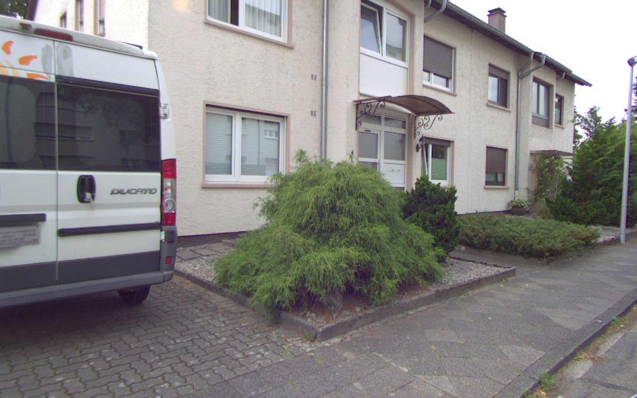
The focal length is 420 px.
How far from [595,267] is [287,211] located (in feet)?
19.7

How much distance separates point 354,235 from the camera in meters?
4.40

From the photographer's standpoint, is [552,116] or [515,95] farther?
[552,116]

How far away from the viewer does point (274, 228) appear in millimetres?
4707

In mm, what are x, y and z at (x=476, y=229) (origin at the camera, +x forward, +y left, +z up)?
(8498, -3127, -569)

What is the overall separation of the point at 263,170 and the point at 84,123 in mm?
5106

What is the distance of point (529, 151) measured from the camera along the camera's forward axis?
52.8 ft

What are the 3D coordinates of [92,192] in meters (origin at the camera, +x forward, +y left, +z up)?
(3.40, 1.86, 0.05)

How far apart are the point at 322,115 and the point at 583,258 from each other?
5846mm

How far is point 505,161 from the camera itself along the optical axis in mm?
15808

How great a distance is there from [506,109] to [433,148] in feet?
10.5

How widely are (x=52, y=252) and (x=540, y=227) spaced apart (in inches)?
318

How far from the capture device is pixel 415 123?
10.4 metres

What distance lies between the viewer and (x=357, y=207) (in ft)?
15.0

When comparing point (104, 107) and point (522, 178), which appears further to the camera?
point (522, 178)

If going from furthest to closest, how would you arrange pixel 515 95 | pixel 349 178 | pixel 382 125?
pixel 515 95
pixel 382 125
pixel 349 178

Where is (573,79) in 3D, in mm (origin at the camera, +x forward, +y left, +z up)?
(20368, -12119, 5460)

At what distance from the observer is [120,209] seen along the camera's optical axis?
12.0 feet

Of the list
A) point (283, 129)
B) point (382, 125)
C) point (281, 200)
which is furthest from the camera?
point (382, 125)

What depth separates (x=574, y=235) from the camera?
7.90 metres

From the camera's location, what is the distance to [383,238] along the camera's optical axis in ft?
14.5

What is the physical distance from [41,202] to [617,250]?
426 inches

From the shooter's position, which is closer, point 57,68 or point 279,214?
point 57,68
